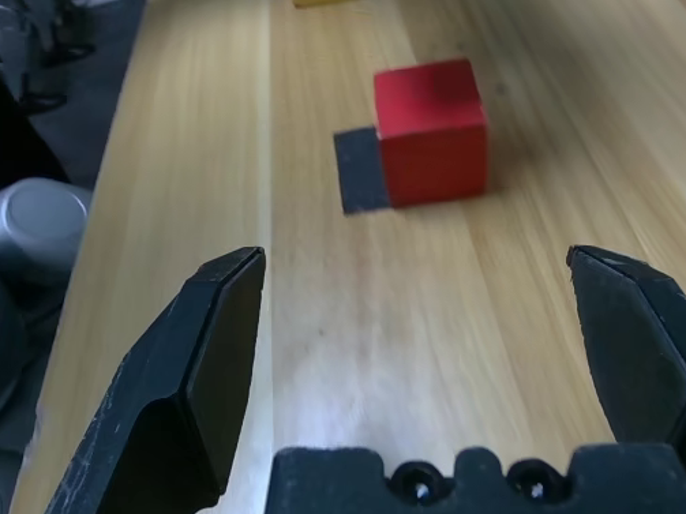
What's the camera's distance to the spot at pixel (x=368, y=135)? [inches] Roughly 9.3 in.
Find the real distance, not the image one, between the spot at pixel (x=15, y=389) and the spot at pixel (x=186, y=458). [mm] Estimated: 425 mm.
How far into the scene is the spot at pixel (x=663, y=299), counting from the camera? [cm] Somewhere near 9.0 cm.
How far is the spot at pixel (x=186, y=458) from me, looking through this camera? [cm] Its depth is about 8.7 cm.
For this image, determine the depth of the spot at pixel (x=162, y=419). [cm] The spot at pixel (x=162, y=419) sits about 7.9 cm away.
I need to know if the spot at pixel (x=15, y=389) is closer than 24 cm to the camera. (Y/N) N
